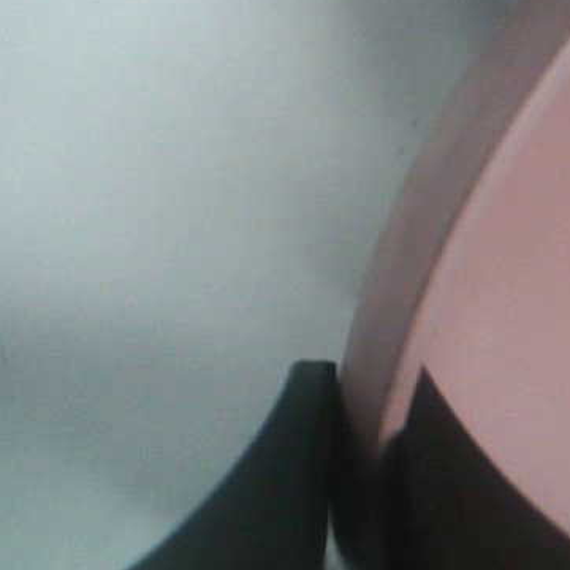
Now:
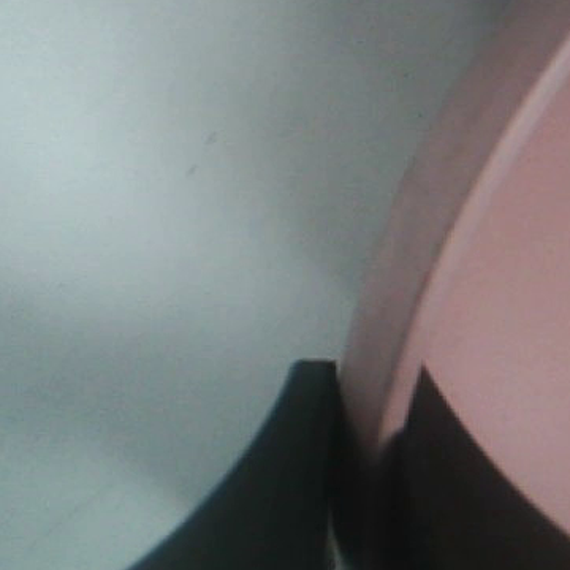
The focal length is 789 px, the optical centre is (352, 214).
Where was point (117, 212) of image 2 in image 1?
[349, 181]
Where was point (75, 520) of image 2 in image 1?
hidden
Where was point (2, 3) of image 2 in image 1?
[280, 19]
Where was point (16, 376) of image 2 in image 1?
[275, 316]
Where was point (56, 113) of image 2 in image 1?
[311, 103]
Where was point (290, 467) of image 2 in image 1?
on the gripper
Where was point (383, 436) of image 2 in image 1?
on the gripper
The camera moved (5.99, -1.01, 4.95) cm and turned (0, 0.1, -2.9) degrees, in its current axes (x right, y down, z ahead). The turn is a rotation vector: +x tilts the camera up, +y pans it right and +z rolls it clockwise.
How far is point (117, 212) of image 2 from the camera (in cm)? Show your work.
Same point in image 1: (349, 181)
Lens distortion: small
Without the rotation = (349, 181) rotated by (0, -0.1, 2.9) degrees = (349, 181)
Disparity in x = 349 - 117 = 232 px
Pixels from centre = 349 - 352 = -3 px
Depth = (focal length × move right - pixels from centre × move ahead) / disparity = (789 × 5.99 - (-3) × 4.95) / 232 = (4726.11 - (-14.85)) / 232 = 4740.96 / 232 = 20.4 cm
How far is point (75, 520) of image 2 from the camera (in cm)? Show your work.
Same point in image 1: hidden, so can't triangulate
Estimated depth ≈ 22.8 cm
